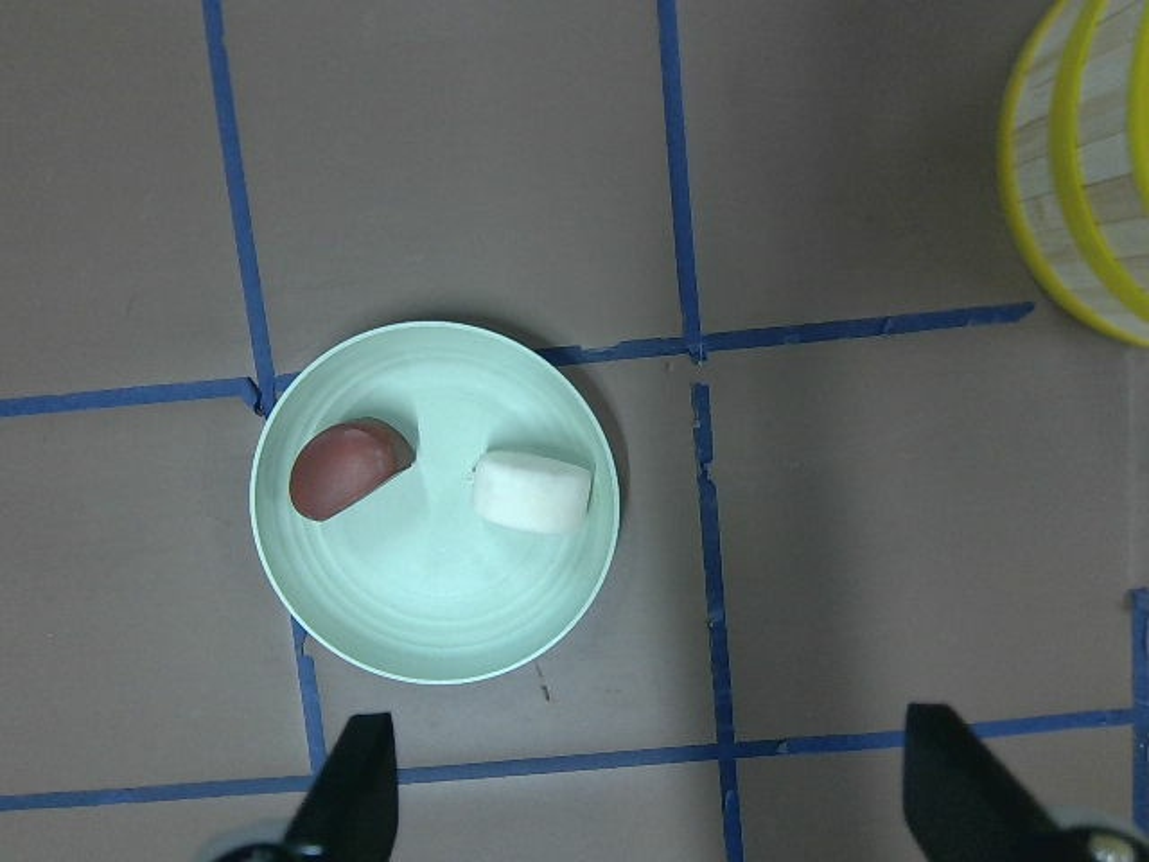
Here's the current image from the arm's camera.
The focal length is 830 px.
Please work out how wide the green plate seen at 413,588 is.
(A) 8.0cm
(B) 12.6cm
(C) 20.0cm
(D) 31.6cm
C

